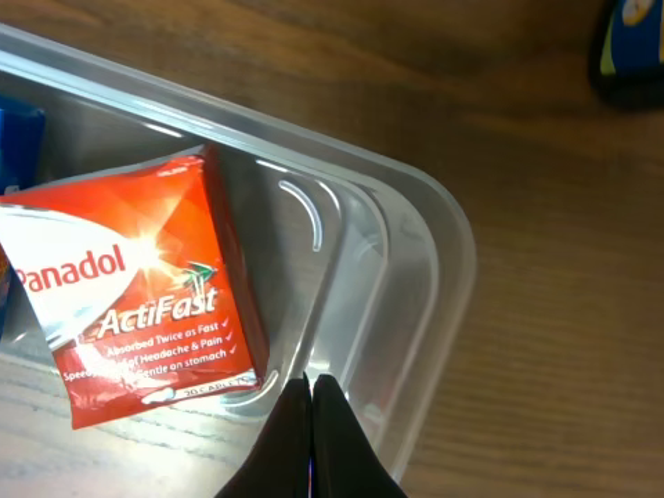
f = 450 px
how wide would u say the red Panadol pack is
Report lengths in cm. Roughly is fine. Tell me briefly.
Something like 7 cm.
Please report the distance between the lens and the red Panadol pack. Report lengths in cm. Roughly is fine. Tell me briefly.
Depth: 15 cm.
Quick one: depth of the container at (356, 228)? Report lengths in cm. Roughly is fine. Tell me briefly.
About 18 cm from the camera.
